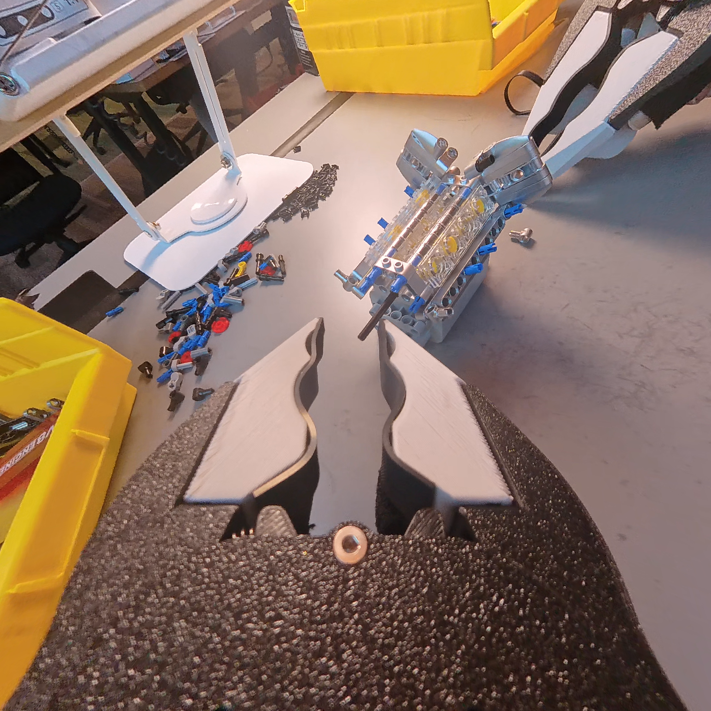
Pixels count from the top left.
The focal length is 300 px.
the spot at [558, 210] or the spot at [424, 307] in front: spot at [424, 307]
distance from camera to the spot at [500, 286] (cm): 21.5
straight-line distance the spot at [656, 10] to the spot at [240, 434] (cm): 32.7
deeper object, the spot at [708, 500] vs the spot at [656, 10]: spot at [656, 10]
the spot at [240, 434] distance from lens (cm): 7.8
